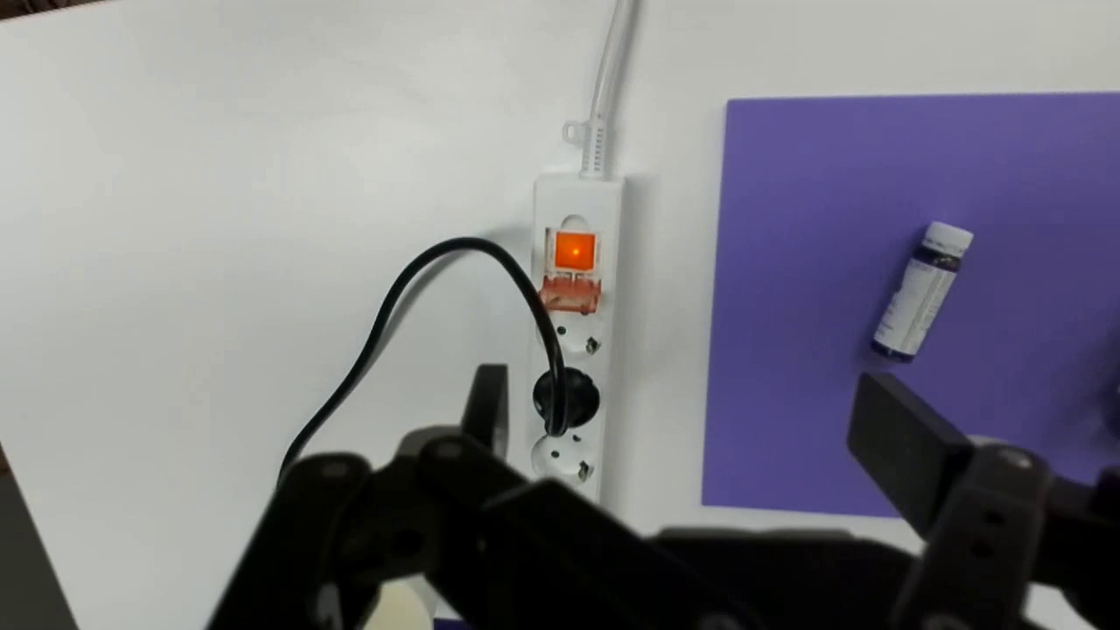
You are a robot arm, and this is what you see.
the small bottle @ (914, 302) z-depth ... 35.5 cm.
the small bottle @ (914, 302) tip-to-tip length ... 7.8 cm.
